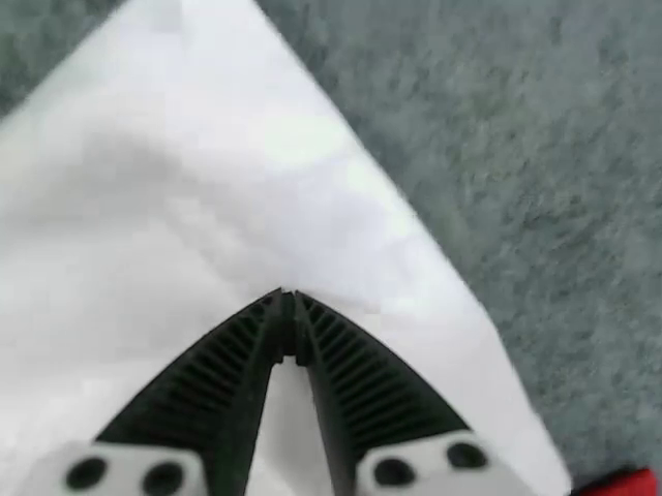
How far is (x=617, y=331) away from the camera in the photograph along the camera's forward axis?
16.5cm

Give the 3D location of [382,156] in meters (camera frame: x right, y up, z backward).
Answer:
(0.016, 0.024, -0.135)

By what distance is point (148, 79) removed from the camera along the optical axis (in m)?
0.119

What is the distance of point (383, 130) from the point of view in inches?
5.23

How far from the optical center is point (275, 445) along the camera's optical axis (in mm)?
153

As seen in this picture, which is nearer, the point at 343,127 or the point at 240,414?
the point at 240,414

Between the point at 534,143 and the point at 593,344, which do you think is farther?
the point at 593,344

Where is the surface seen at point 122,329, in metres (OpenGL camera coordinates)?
(-0.060, -0.026, -0.140)

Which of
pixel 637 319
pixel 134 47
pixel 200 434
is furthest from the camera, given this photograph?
pixel 637 319

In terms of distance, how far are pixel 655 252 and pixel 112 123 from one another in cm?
17.1

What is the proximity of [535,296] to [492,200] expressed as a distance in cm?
3.8

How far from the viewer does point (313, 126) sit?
5.04 inches

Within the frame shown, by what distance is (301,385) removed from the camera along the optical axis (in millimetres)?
147

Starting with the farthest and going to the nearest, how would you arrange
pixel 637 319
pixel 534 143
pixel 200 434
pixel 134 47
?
1. pixel 637 319
2. pixel 534 143
3. pixel 134 47
4. pixel 200 434

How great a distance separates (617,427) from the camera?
0.180 m

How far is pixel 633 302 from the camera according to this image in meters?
0.162

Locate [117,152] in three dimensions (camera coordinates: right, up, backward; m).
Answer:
(-0.054, 0.023, -0.123)

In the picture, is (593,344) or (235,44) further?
(593,344)

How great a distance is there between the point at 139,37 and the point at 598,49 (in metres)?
0.123

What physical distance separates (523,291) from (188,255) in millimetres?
108

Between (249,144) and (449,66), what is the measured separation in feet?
0.192

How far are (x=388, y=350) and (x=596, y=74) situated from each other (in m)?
0.099

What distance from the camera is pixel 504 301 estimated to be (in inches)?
6.12
